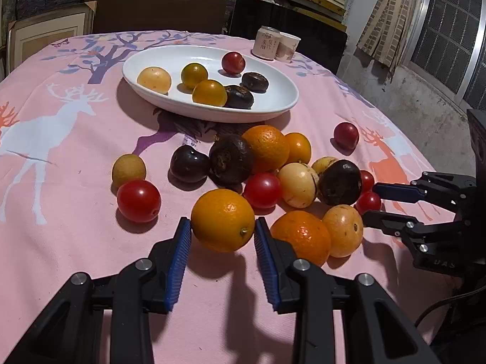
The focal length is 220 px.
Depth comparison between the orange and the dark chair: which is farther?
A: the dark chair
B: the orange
A
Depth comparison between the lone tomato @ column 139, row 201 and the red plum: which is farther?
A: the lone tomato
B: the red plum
B
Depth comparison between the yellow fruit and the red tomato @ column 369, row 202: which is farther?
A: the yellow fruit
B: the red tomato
B
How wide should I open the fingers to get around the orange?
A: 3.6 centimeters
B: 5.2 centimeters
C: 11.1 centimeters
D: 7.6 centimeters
A
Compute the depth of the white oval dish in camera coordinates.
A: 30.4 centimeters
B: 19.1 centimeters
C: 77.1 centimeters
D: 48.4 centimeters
A
